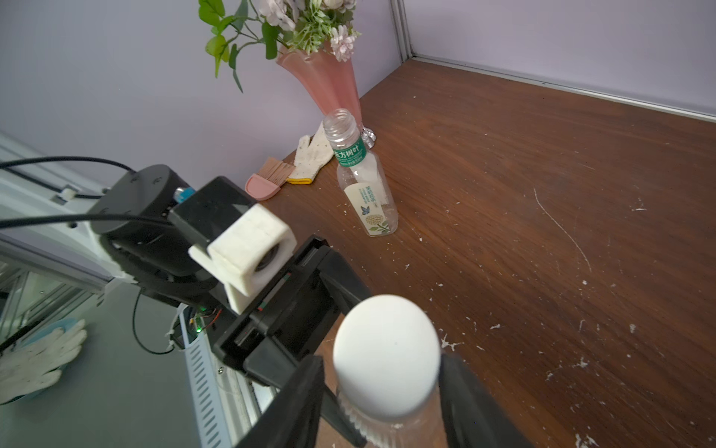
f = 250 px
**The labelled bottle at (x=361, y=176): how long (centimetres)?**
approx. 19.8 cm

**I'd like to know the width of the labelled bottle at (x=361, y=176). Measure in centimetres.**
approx. 6.6 cm

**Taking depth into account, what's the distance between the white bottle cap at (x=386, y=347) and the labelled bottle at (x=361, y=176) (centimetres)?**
approx. 27.9 cm

